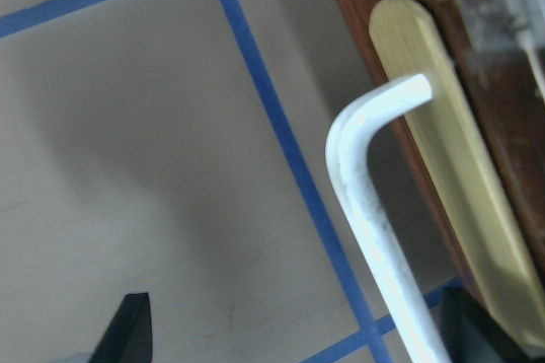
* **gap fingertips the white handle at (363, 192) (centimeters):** 5.3
